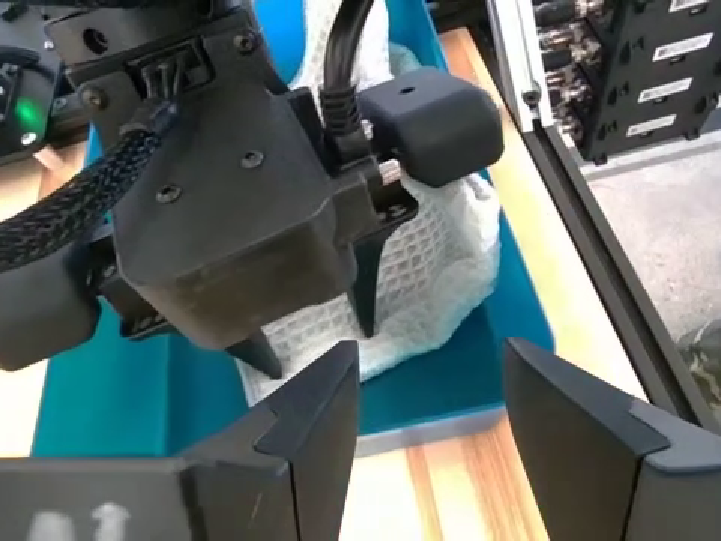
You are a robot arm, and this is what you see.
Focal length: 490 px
From the point of view of a person staring straight into this camera, is the white label at [694, 44] toward their right or left?
Answer:
Left
Gust hitting the white label at [694, 44] on its centre-facing side: would it move left or right in the photo?
Answer:
Right
